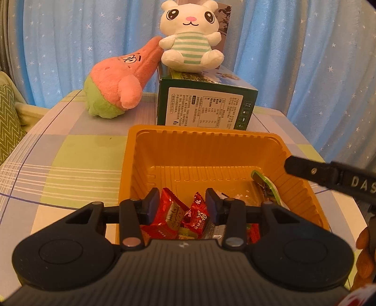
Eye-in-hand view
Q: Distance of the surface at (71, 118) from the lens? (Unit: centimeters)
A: 37.2 cm, roughly.
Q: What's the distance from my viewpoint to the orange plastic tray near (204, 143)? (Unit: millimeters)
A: About 284 mm from the camera.
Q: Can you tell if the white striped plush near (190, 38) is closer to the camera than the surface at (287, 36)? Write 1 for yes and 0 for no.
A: 1
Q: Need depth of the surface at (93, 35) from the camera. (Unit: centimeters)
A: About 54.8 cm.
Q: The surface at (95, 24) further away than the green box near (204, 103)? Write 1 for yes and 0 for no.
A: 1
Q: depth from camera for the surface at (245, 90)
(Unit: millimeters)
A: Somewhere near 327 mm.
